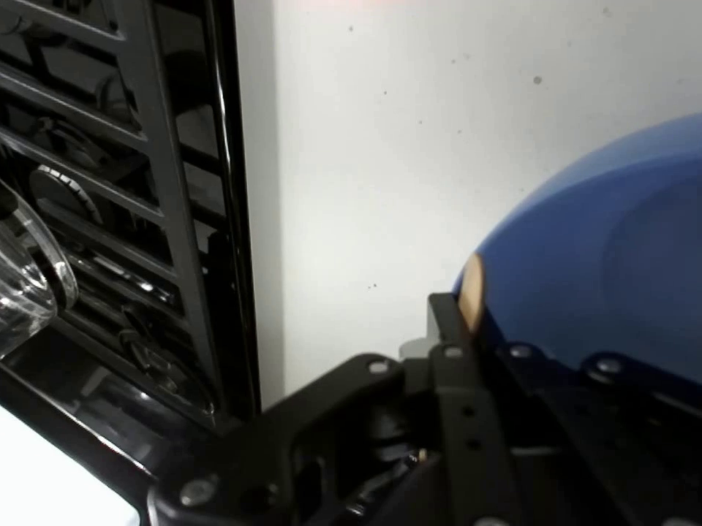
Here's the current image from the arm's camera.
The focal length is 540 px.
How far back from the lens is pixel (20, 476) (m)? 0.474
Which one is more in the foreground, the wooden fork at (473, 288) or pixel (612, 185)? wooden fork at (473, 288)
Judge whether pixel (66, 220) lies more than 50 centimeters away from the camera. no
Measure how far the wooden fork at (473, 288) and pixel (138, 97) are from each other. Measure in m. 0.194
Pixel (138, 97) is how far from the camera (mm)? 262
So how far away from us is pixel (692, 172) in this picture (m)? 0.171
